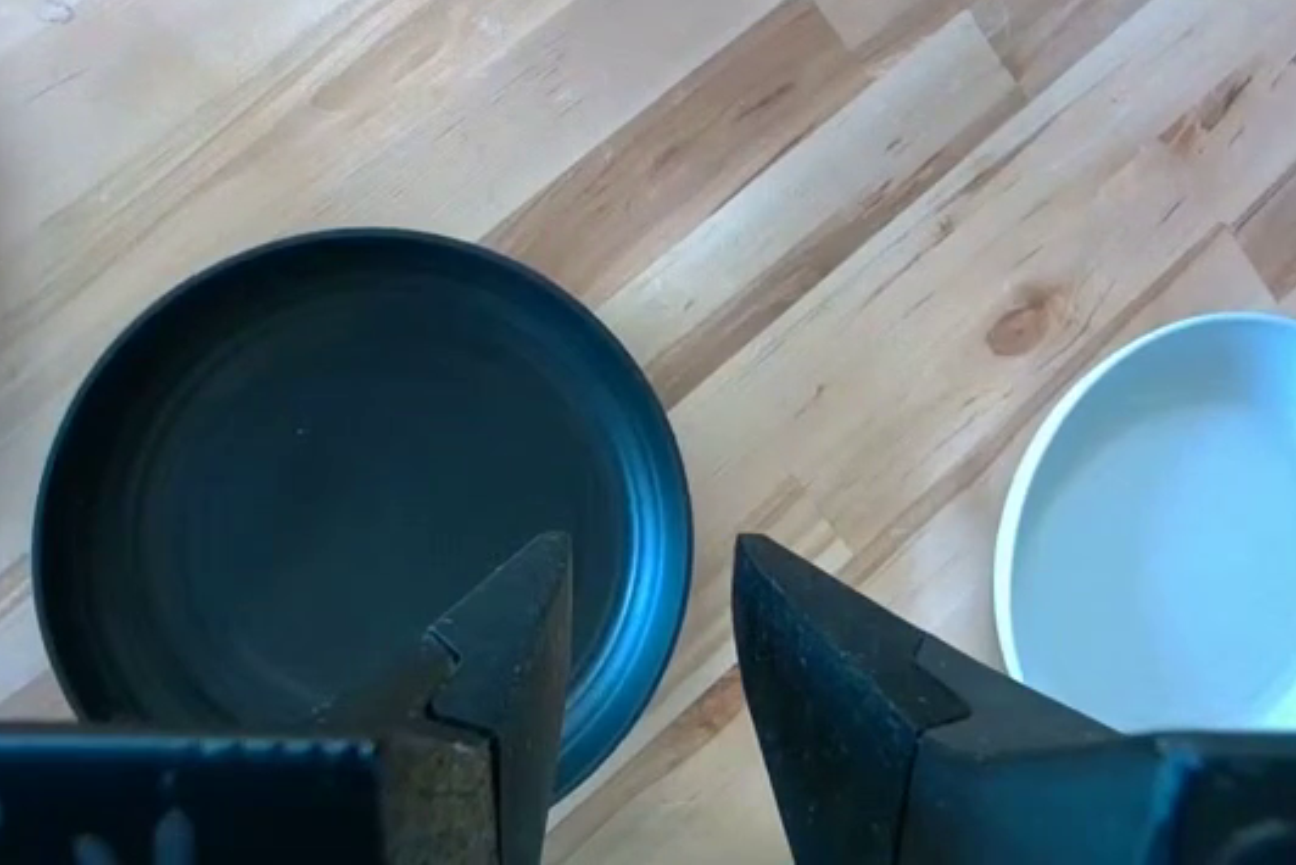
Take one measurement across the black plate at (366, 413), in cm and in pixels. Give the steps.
Actual size ≈ 19.4 cm
Opposite edges: (58, 445), (691, 544)
Size in pixels = √((691 - 58)² + (544 - 445)²) = 641 px
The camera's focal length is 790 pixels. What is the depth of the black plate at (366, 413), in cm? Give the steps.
Distance = focal length · actual size / size in pixels = 790 · 19.4 / 641 = 23.9 cm
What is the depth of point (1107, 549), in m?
0.31
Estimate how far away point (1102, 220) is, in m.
0.31
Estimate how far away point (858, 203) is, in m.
0.29
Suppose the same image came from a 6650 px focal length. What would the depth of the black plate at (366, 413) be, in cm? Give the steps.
Distance = focal length · actual size / size in pixels = 6650 · 19.4 / 641 = 201.3 cm
